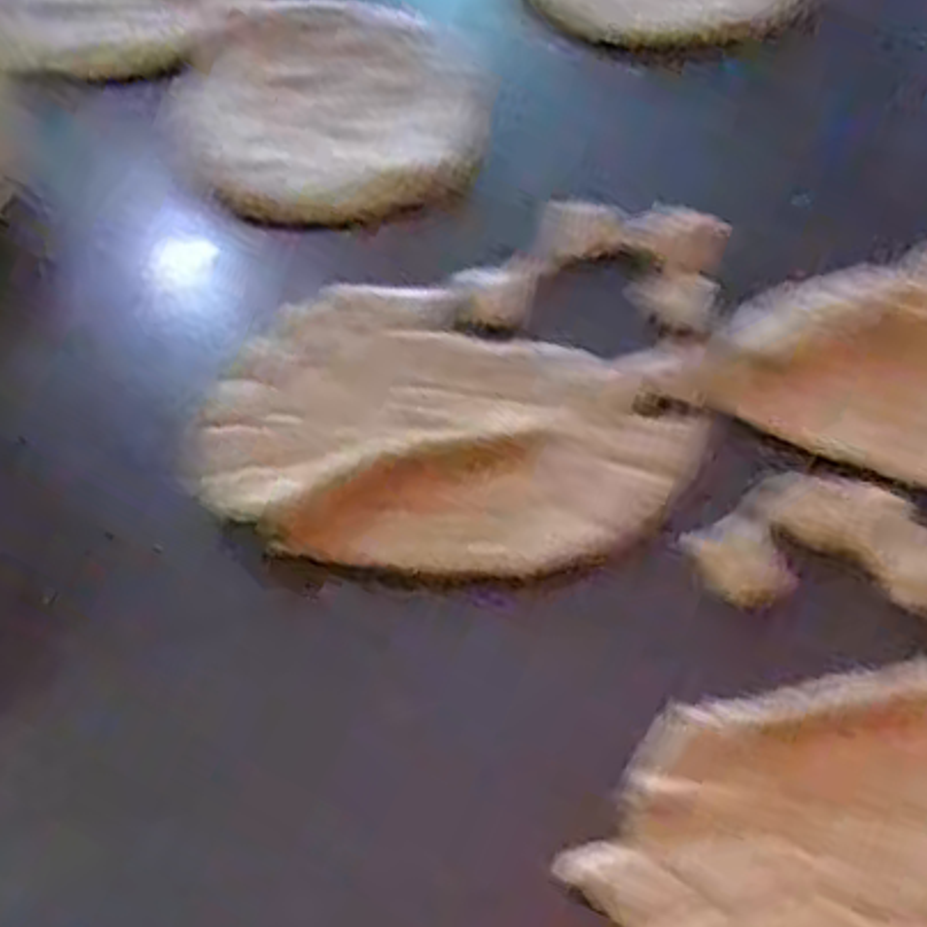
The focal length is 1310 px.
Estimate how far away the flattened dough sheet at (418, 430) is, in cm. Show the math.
Endpoints: (203, 404), (699, 469)
Real size ≈ 32.0 cm
Apparent size = √((699 − 203)² + (469 − 404)²) = 500 px
Depth = focal length × real size ÷ apparent size = 1310 × 32.0 ÷ 500 = 83.8 cm
